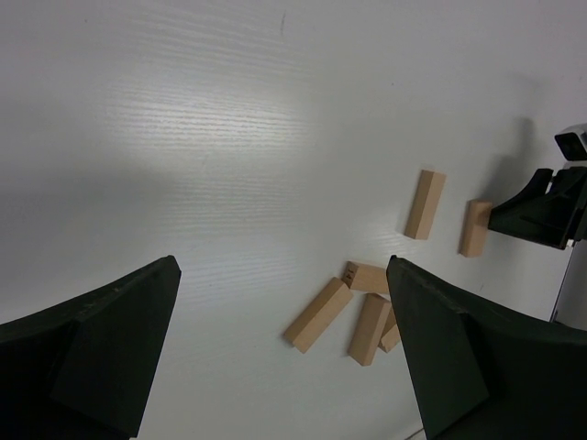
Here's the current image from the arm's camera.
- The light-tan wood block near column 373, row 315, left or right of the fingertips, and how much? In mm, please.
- right: 89 millimeters
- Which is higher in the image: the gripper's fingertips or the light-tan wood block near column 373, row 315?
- the gripper's fingertips
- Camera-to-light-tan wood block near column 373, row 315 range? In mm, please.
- 382 millimeters
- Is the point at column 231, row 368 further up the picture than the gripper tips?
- no
